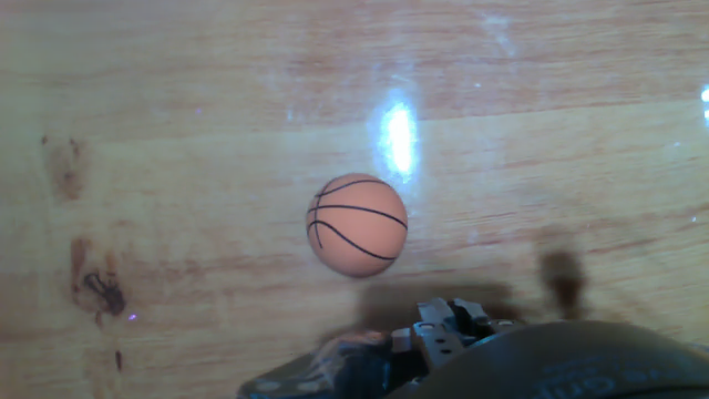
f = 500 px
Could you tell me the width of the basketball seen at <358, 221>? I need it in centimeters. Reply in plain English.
The basketball seen at <358, 221> has a width of 5.7 cm.
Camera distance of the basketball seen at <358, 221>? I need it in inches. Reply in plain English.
The distance from the camera to the basketball seen at <358, 221> is 10.8 in.
